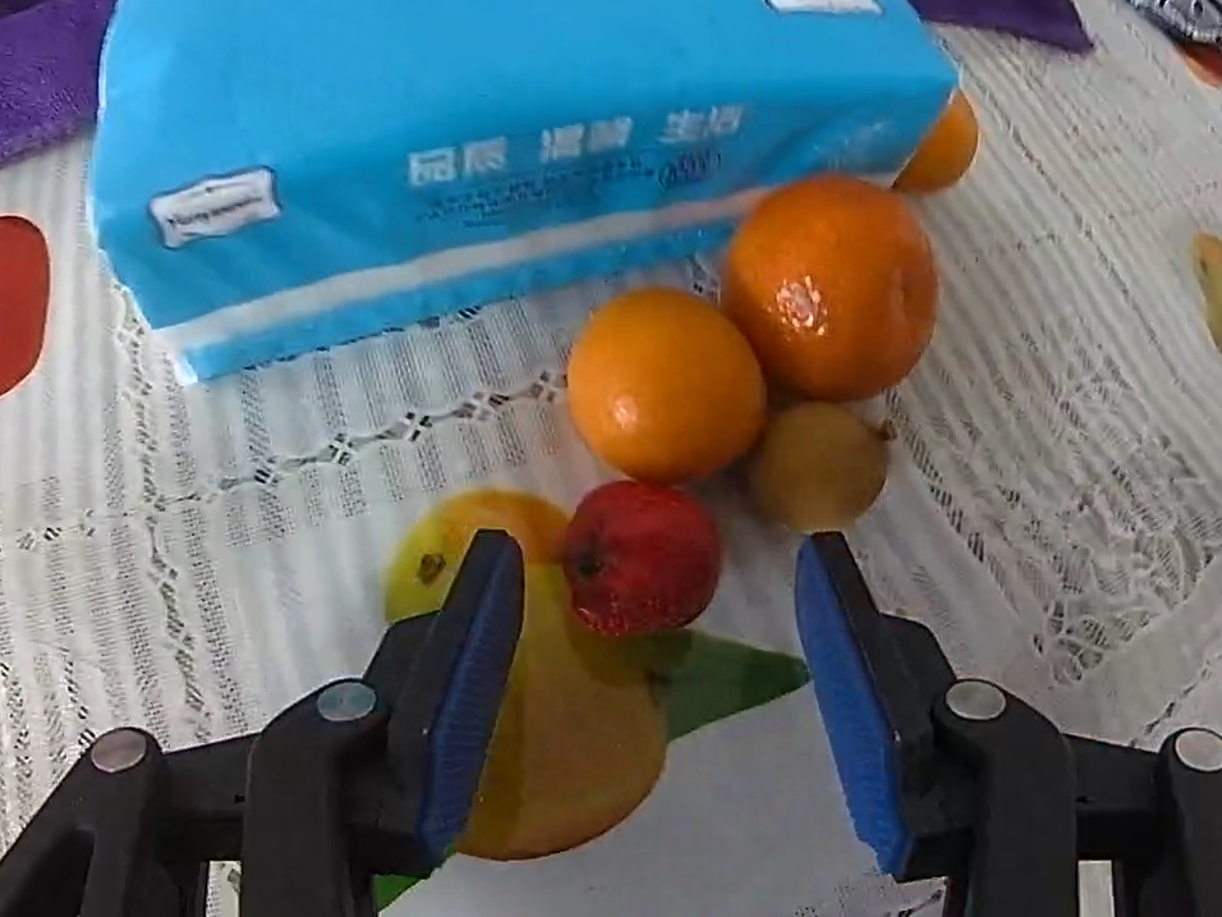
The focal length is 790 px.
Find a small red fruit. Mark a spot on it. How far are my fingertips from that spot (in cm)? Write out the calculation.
Where the fingertips would meet: pixel (657, 557), depth ≈ 13.1 cm
Small red fruit: pixel (639, 556), depth ≈ 11.6 cm
Ahead = object depth - fingertip depth = 11.6 - 13.1 = -1.5 cm
Right of the fingertips ≈ -0.3 cm
Down from the fingertips ≈ -0.4 cm
Total distance = √(ahead² + right² + down²) = √((-1.5)² + (-0.3)² + (-0.4)²) = 1.6 cm
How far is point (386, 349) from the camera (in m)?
0.147
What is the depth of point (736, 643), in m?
0.130
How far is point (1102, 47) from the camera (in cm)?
26.5
